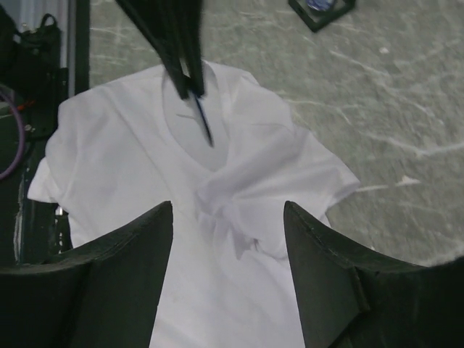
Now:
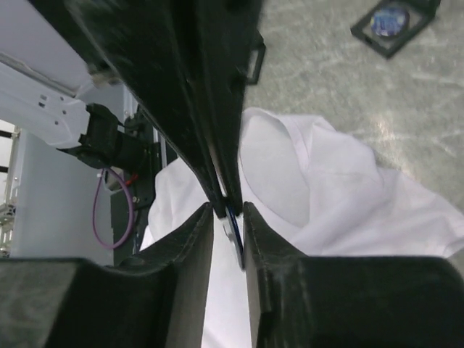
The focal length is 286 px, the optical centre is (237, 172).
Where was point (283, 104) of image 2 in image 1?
[214, 54]
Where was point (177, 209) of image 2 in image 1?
[85, 143]
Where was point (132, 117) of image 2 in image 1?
[33, 31]
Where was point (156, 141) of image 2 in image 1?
[63, 66]
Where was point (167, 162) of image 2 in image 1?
[76, 92]
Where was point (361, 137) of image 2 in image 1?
[281, 97]
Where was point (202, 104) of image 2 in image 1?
moved
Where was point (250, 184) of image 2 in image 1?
[170, 127]
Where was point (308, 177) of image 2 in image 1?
[229, 127]
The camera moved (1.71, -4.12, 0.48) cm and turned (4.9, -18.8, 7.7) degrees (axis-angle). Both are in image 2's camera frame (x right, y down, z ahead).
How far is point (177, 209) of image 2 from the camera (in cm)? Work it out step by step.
Match in image 1: (85, 143)
Lens distortion: small
With the camera's turn undone = (85, 143) rotated by (-4.9, 18.8, -7.7) degrees = (190, 182)
Shift in y = 182 - 209 = -27 px
Pixels from centre = 182 - 172 = 10 px
Depth = (focal length · move down - pixels from centre · move ahead) / shift = (286 · (-4.12) - 10 · 0.48) / (-27) = (-1178.32 - 4.8) / (-27) = -1183.12 / (-27) = 43.8 cm
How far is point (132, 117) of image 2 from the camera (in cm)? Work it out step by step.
Match in image 1: (33, 31)
Lens distortion: small
With the camera's turn undone = (33, 31) rotated by (-4.9, 18.8, -7.7) degrees = (143, 97)
Shift in y = 97 - 117 = -20 px
Pixels from centre = 97 - 172 = -75 px
Depth = (focal length · move down - pixels from centre · move ahead) / shift = (286 · (-4.12) - (-75) · 0.48) / (-20) = (-1178.32 - (-36)) / (-20) = -1142.32 / (-20) = 57.1 cm
